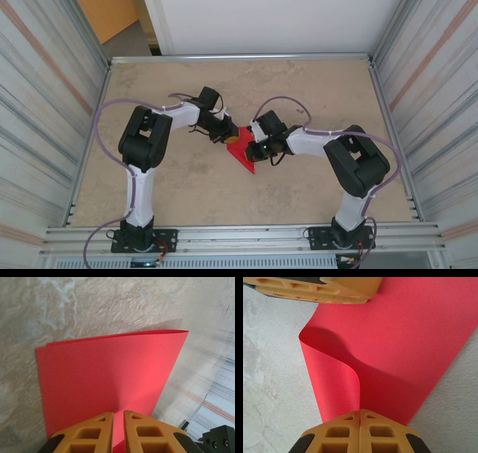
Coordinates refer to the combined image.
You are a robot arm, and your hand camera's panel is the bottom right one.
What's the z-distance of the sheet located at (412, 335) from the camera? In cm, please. 8.4
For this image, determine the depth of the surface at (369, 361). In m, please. 0.099
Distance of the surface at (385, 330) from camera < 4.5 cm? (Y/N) N.
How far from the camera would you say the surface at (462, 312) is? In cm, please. 7.2
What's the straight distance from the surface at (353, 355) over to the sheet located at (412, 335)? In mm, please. 42
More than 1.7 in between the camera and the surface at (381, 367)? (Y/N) Y.
